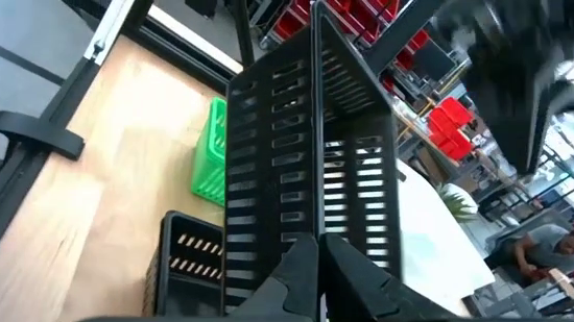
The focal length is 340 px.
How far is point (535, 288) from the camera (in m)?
2.232
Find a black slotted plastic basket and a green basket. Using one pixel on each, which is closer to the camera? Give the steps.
Black slotted plastic basket: at (311, 157), depth: about 12.0 cm
Green basket: at (207, 186), depth: about 33.6 cm
Comparison: 12.0 < 33.6
Answer: black slotted plastic basket
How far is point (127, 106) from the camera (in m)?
0.368
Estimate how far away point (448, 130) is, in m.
2.714
